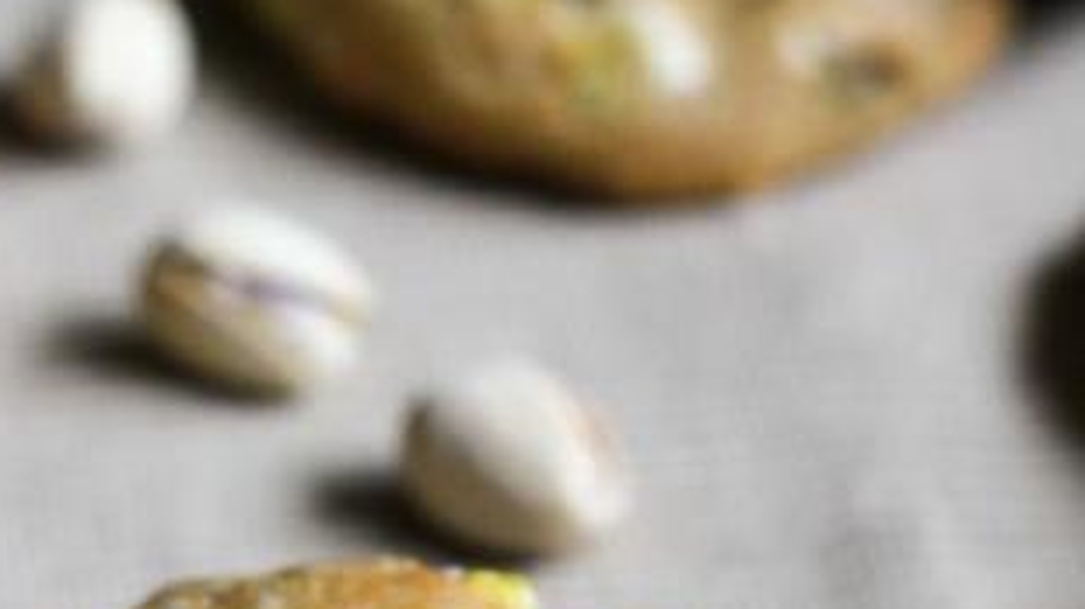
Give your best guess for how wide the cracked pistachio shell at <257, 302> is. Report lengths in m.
0.015 m
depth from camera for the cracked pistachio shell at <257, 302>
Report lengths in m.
0.399 m
